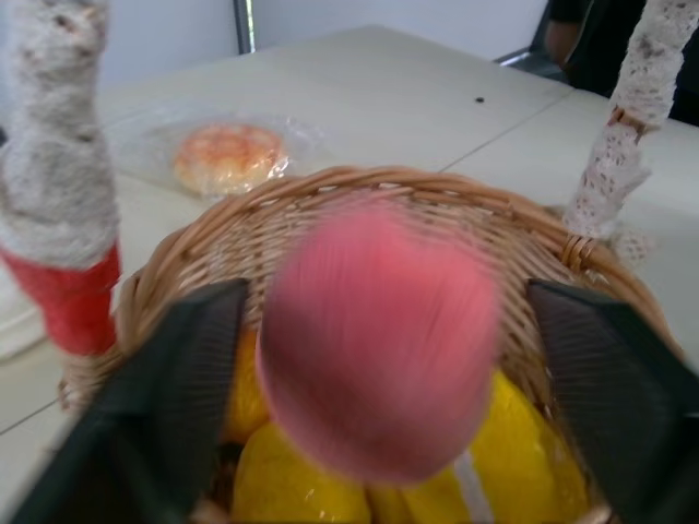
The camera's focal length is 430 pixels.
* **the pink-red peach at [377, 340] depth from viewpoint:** 3.4 in
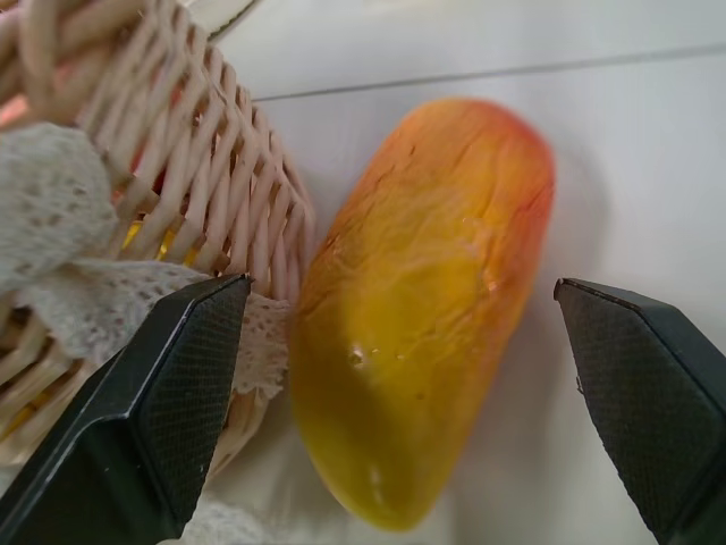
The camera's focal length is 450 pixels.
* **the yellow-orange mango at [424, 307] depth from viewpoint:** 3.6 in
